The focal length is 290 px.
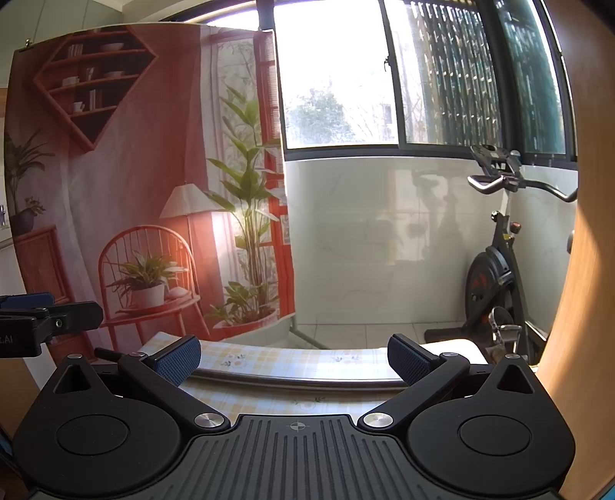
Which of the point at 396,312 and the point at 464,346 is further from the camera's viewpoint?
the point at 396,312

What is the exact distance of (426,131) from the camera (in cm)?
144.5

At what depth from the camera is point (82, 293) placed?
0.901 metres

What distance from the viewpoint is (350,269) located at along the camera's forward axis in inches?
63.82

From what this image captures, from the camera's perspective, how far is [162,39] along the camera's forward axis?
2.652ft

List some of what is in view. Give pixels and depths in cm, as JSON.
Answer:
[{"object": "table", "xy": [292, 360], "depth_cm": 68.6}, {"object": "white marble-look wall", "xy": [384, 245], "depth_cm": 155.0}]

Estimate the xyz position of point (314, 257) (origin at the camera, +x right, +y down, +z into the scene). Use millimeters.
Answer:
(111, -66, 1625)

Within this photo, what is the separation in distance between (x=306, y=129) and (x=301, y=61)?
0.446 metres

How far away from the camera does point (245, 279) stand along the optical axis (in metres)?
1.326

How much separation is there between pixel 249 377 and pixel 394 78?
1.673 meters

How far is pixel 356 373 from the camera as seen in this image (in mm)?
614

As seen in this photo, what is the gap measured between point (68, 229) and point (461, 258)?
194.2 centimetres

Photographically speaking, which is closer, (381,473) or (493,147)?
(381,473)

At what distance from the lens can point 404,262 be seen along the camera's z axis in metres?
1.563

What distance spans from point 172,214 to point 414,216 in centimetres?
122.2

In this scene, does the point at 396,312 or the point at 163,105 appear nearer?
the point at 163,105

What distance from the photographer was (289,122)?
60.61 inches

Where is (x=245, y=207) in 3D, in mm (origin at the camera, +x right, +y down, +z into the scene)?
(-220, -276, 1245)
